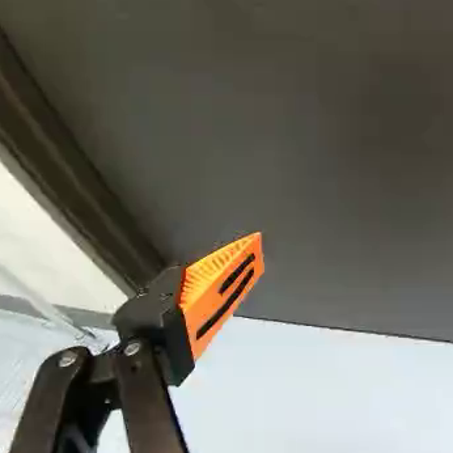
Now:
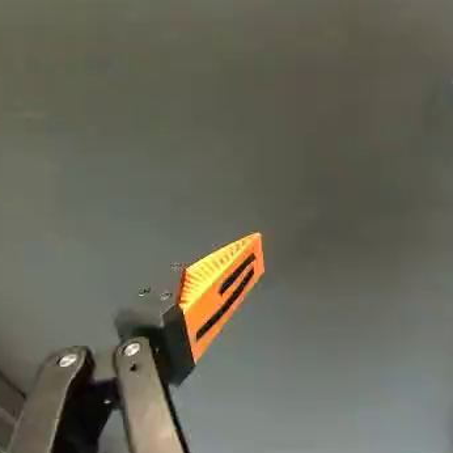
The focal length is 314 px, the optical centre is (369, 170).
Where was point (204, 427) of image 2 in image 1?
[280, 268]
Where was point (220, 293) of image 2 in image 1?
on the gripper
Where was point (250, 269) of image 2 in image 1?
on the gripper
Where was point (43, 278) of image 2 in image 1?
[171, 102]
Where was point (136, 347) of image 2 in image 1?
on the gripper
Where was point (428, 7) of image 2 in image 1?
out of view
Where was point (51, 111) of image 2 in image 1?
out of view
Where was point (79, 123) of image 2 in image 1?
out of view
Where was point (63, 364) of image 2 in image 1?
on the gripper
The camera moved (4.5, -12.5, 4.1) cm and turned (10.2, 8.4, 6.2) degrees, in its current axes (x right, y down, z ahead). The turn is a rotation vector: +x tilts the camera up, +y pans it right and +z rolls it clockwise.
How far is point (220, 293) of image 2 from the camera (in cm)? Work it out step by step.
Match in image 1: it moves with the camera, so can't triangulate
Estimated depth ~ 14.5 cm
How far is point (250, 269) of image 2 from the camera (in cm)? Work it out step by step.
Match in image 1: it moves with the camera, so can't triangulate
Estimated depth ~ 17.5 cm
